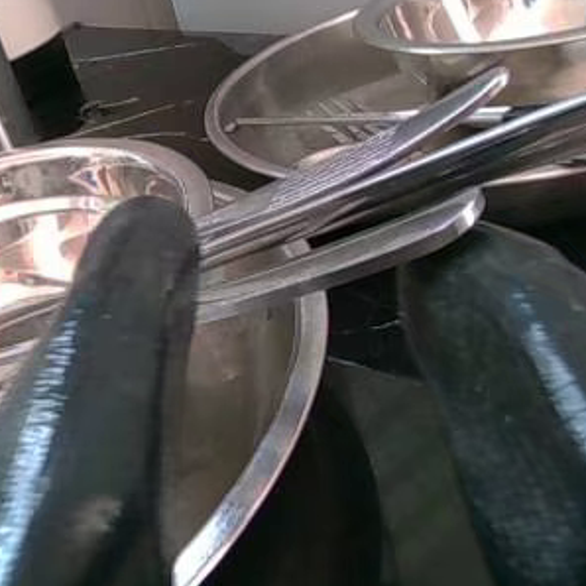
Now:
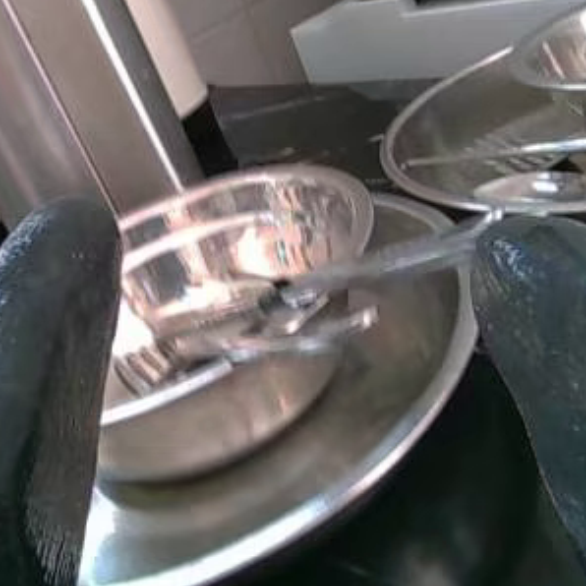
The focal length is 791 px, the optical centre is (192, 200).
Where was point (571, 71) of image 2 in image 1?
[419, 35]
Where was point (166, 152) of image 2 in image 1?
out of view
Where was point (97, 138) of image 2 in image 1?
out of view
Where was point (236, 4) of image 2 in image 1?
out of view
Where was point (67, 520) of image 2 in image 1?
on the gripper
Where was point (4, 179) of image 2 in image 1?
out of view
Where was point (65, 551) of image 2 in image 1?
on the gripper
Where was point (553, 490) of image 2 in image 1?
on the gripper
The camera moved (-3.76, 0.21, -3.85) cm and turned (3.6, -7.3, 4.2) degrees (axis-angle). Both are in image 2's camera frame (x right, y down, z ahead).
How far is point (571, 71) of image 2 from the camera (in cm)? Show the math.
Match in image 1: (419, 35)
Lens distortion: small
With the camera's turn undone = (419, 35) rotated by (-3.6, 7.3, -4.2) degrees = (518, 60)
Parallax in x = 518 - 571 = -53 px
Pixels from centre = 518 - 192 = 326 px
Depth = (focal length * move right - pixels from centre * move ahead) / parallax = (791 * (-3.76) - 326 * (-3.85)) / (-53) = (-2974.16 - (-1255.1)) / (-53) = -1719.06 / (-53) = 32.4 cm
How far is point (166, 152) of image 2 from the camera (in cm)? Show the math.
Match in image 1: out of view, so can't triangulate
Depth ~ 40.7 cm
